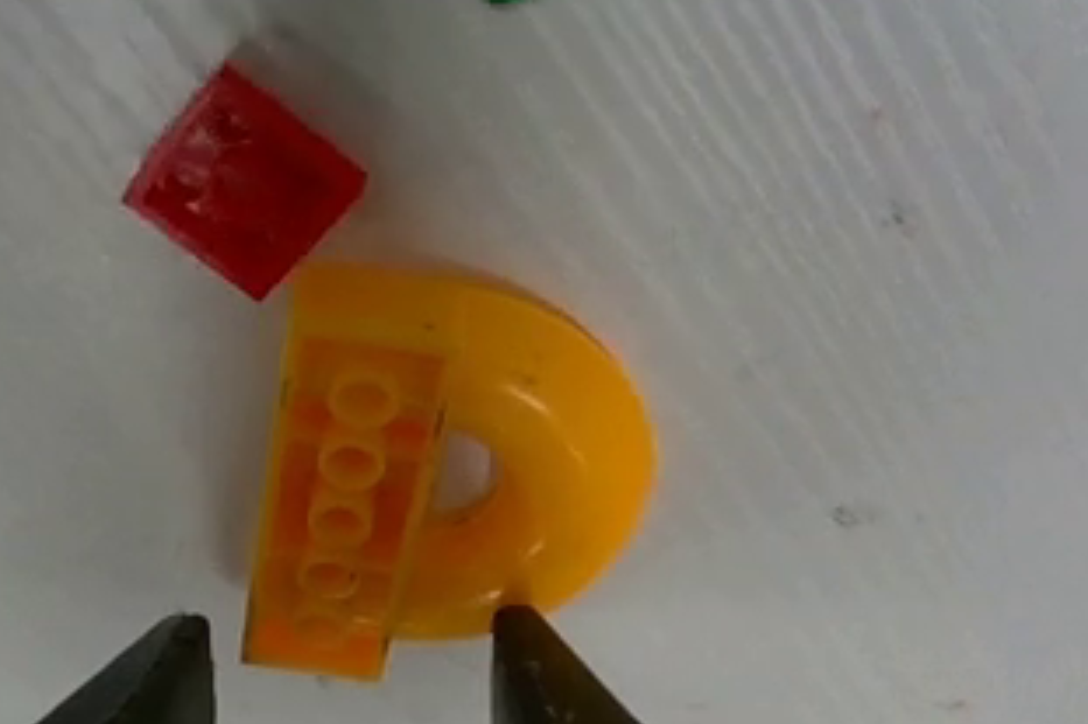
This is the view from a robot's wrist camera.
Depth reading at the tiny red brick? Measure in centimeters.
Approximately 12.7 centimeters.
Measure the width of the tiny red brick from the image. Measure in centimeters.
Approximately 1.7 centimeters.
